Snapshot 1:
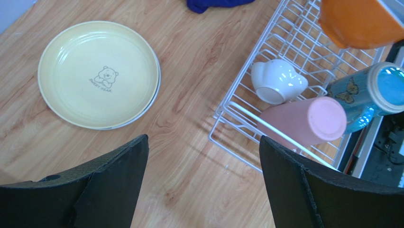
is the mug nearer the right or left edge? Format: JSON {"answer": "right"}
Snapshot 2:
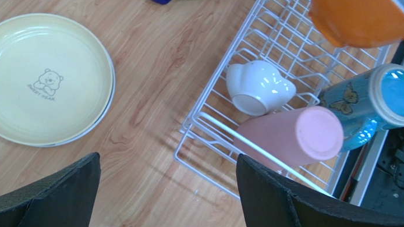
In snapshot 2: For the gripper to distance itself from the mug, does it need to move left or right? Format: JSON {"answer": "left"}
